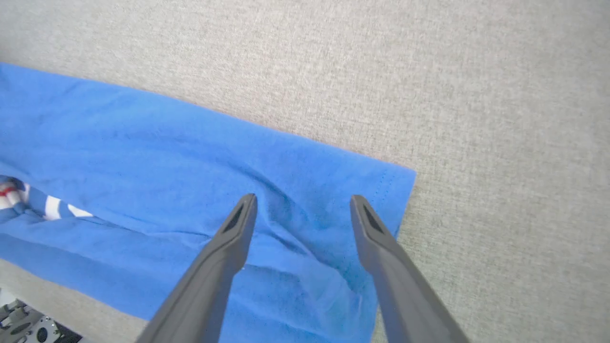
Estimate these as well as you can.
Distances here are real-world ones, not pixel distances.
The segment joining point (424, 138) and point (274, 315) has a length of 146 millimetres.
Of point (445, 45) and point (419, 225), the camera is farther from point (445, 45).
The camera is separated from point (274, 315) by 138 millimetres.
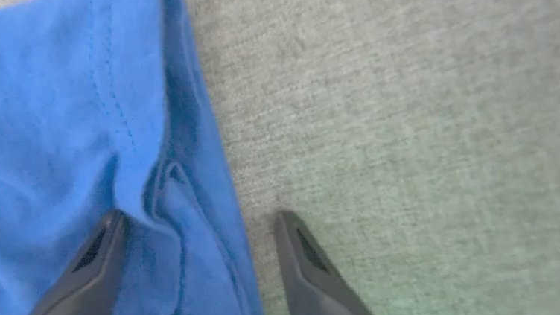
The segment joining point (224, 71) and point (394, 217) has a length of 52 millimetres.
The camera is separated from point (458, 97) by 89 millimetres.
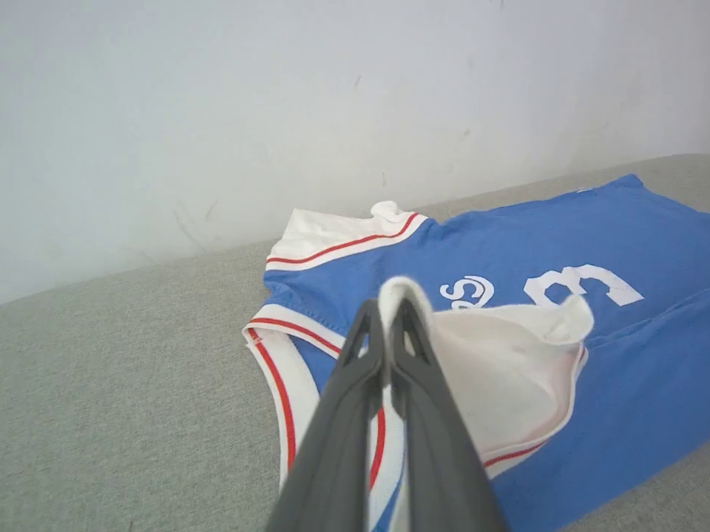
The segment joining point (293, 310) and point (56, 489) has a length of 168 millimetres.
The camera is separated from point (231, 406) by 235 millimetres.
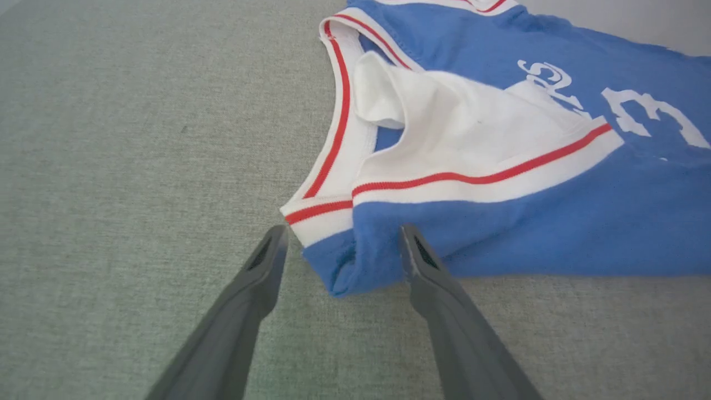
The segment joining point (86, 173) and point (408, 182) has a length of 161 millimetres.
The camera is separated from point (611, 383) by 111 millimetres.
